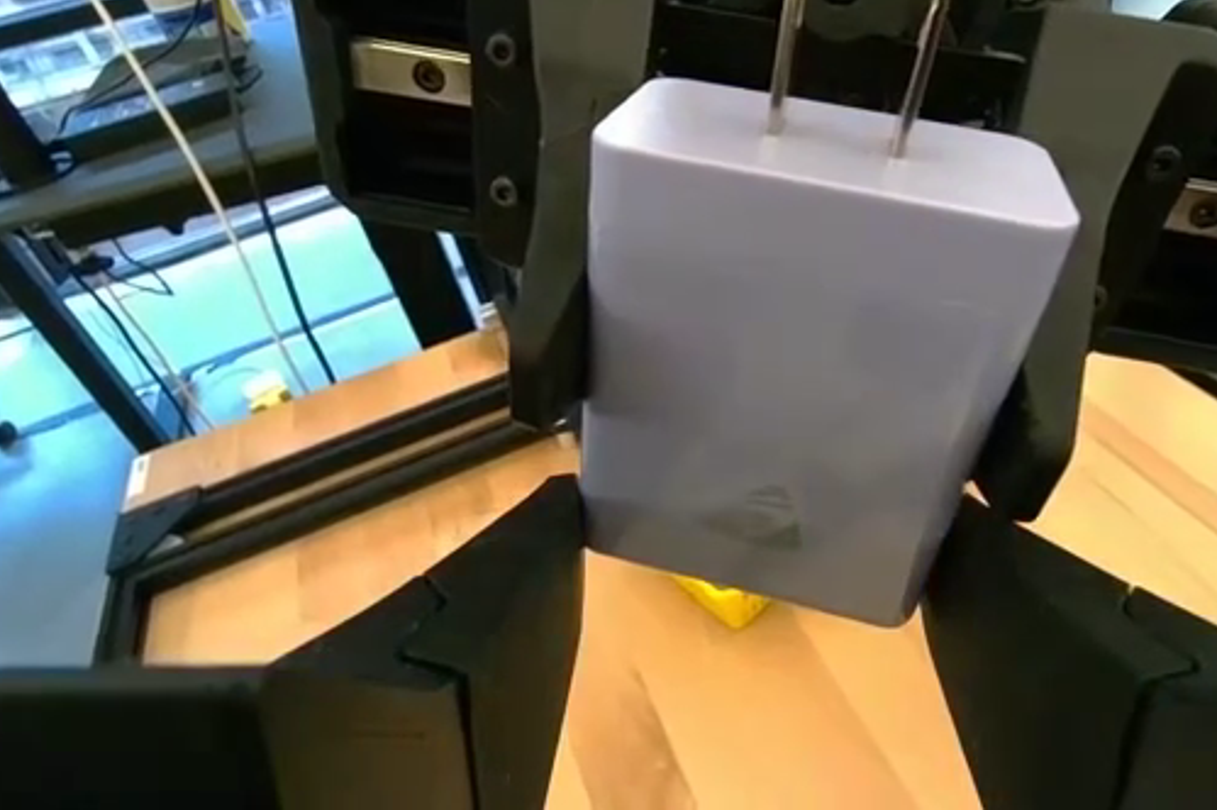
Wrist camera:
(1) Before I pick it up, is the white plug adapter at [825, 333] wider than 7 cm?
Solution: no
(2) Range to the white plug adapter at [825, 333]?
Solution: 8.0 cm
